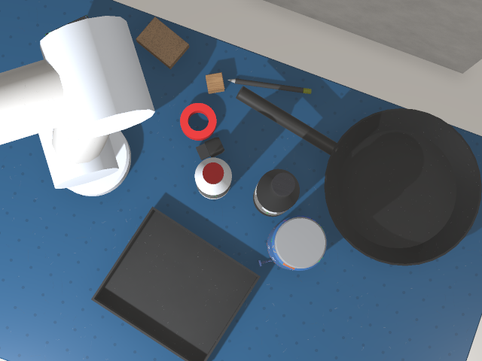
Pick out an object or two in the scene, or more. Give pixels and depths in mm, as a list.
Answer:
- tray (175, 287): 1324 mm
- plug (210, 148): 1331 mm

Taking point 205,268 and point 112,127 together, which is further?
point 205,268

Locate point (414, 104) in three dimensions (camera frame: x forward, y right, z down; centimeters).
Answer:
(220.7, 44.4, -19.6)

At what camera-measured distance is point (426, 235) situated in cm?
134.1

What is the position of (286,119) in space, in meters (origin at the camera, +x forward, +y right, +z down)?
(1.295, 0.068, -0.091)

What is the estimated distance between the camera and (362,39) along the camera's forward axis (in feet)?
7.283

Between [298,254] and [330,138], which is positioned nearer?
[298,254]

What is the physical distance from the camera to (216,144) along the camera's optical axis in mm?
1331

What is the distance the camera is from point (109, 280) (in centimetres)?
132.2

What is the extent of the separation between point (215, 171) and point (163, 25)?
0.279m

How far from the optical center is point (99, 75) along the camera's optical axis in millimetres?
828

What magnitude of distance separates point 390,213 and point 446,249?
4.02 inches

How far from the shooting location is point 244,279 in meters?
1.328

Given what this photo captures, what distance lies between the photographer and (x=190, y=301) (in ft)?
4.339

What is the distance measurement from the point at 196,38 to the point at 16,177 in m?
0.356

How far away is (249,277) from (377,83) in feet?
3.363

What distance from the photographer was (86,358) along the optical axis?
1313 millimetres

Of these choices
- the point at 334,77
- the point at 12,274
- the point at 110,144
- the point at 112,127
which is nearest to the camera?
the point at 112,127
